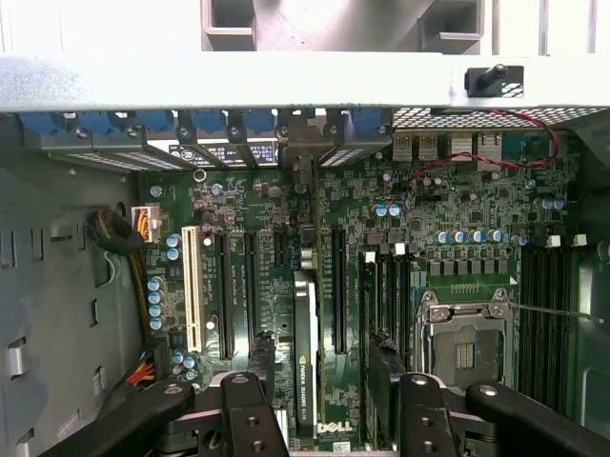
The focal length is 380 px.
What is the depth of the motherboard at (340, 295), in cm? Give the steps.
Physical size ≈ 27.4 cm
Endpoints: (149, 312), (524, 280)
Size in the image = √((524 - 149)² + (312 - 280)²) = 376 px
Depth = focal length × physical size / size in the image = 380 × 27.4 / 376 = 27.7 cm
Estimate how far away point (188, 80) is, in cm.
11.1
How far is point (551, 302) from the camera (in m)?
0.281
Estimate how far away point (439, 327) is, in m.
0.274
